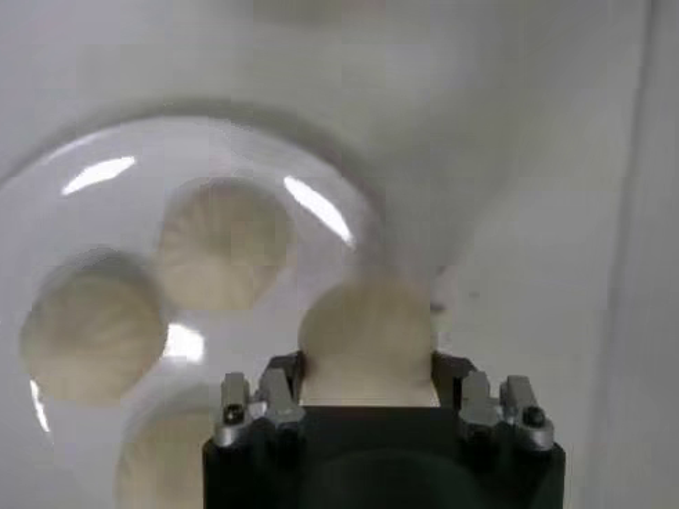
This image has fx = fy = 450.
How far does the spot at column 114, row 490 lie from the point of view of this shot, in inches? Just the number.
13
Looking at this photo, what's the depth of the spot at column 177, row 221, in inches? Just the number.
13
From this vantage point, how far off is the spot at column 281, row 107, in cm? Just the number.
37
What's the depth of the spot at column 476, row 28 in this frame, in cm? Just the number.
40
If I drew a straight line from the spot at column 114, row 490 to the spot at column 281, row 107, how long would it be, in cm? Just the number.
32
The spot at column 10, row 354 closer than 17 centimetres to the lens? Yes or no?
no
